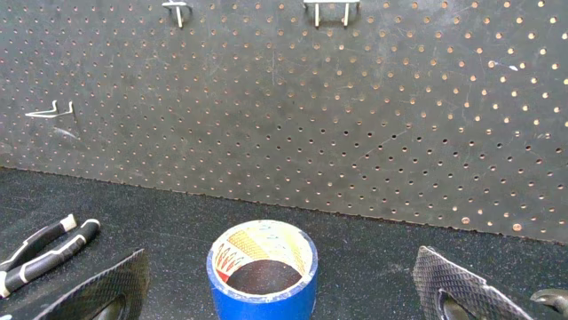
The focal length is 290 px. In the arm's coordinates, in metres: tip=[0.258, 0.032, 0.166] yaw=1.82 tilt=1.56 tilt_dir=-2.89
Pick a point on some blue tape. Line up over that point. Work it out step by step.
Blue tape: pixel (288, 306)
Where the gripper would land: below the picture
Gap right in the picture ≈ 0.002 m
Gap up in the picture ≈ 0.060 m
Picture right, in the arm's axes = (cos(yaw), sin(yaw)) = (cos(1.82), sin(1.82)) = (-0.247, 0.969)
Picture up, in the arm's axes = (-sin(yaw), cos(yaw)) = (-0.969, -0.247)
Move = gap right * picture right + gap up * picture up = 0.002 * (-0.247, 0.969) + 0.060 * (-0.969, -0.247) = (-0.059, -0.013) m
Goal = tip + move = (0.258, 0.032) + (-0.059, -0.013) = (0.199, 0.019) m
Length of the move = sqrt((-0.059)^2 + (-0.013)^2) = 0.060 m
Lined up before moving (within 0.02 m)? 0.060 >= 0.02, so no
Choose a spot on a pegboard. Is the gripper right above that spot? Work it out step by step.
Pegboard: pixel (387, 118)
Where the gripper would land: below the picture
Gap right in the picture ≈ 0.107 m
Gap up in the picture ≈ 0.227 m
Picture right, in the arm's axes = (cos(yaw), sin(yaw)) = (cos(1.82), sin(1.82)) = (-0.247, 0.969)
Picture up, in the arm's axes = (-sin(yaw), cos(yaw)) = (-0.969, -0.247)
Move = gap right * picture right + gap up * picture up = 0.107 * (-0.247, 0.969) + 0.227 * (-0.969, -0.247) = (-0.246, 0.048) m
Goal = tip + move = (0.258, 0.032) + (-0.246, 0.048) = (0.012, 0.080) m
Length of the move = sqrt((-0.246)^2 + 0.048^2) = 0.251 m
Lined up (within 0.02 m)? 0.251 >= 0.02, so no
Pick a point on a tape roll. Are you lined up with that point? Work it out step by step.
Tape roll: pixel (263, 245)
Where the gripper would land: below the picture
Gap right in the picture ≈ -0.023 m
Gap up in the picture ≈ 0.136 m
Picture right, in the arm's axes = (cos(yaw), sin(yaw)) = (cos(1.82), sin(1.82)) = (-0.247, 0.969)
Picture up, in the arm's axes = (-sin(yaw), cos(yaw)) = (-0.969, -0.247)
Move = gap right * picture right + gap up * picture up = -0.023 * (-0.247, 0.969) + 0.136 * (-0.969, -0.247) = (-0.126, -0.056) m
Goal = tip + move = (0.258, 0.032) + (-0.126, -0.056) = (0.132, -0.024) m
Length of the move = sqrt((-0.126)^2 + (-0.056)^2) = 0.138 m
Lined up (within 0.02 m)? 0.138 >= 0.02, so no
